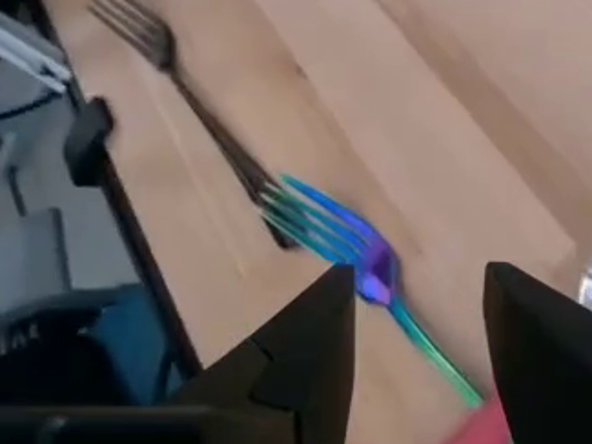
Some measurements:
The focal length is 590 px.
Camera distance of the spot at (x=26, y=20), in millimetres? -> ~454 mm
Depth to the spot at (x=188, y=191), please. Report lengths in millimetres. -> ~313 mm
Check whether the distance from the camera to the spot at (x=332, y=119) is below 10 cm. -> Nope
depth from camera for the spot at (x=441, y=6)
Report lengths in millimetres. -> ~201 mm
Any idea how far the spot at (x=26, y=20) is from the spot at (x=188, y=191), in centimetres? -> ~24.1 cm
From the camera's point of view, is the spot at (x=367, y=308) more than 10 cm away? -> Yep
